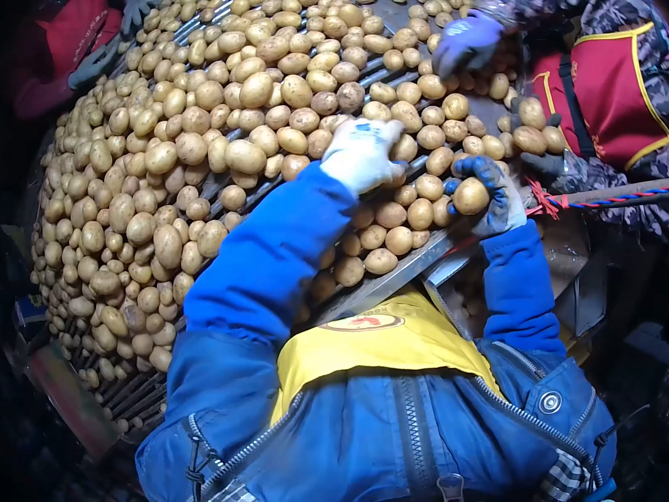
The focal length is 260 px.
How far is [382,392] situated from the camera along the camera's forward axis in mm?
144

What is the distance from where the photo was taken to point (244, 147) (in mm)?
351

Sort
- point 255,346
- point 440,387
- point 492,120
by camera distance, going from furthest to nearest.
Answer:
point 492,120 → point 255,346 → point 440,387

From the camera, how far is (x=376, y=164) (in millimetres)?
300

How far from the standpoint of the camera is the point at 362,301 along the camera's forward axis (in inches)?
16.15

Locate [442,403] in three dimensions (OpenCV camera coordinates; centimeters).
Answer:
(6.6, 9.6, 13.0)

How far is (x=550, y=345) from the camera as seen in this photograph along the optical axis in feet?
0.771

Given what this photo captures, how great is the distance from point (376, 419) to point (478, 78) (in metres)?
0.595

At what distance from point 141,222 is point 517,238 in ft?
1.846

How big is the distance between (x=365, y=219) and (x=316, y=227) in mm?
156

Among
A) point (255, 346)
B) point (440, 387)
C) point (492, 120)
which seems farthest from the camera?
point (492, 120)

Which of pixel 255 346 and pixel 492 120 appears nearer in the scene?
pixel 255 346

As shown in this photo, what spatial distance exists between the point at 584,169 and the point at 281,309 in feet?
1.786

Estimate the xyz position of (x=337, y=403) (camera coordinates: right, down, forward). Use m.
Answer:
(0.001, 0.096, 0.142)

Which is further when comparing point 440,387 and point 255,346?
point 255,346

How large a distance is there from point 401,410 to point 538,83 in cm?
63.4

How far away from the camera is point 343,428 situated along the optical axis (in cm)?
12.4

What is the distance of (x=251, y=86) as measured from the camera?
344 millimetres

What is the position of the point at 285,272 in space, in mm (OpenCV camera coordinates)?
(-49, 21, 253)

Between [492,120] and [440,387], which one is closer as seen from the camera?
[440,387]

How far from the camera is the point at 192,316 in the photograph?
0.786 feet

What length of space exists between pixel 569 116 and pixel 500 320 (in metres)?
0.433

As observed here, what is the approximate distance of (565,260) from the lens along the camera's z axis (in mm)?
482
